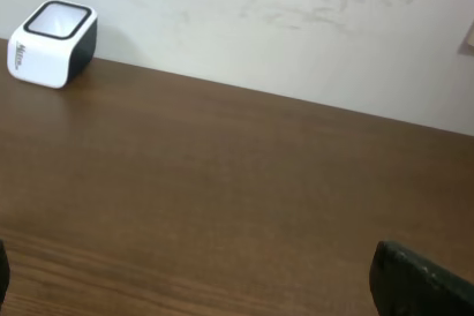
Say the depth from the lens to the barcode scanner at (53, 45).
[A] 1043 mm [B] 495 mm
B
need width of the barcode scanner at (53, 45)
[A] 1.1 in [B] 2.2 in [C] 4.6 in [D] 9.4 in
C
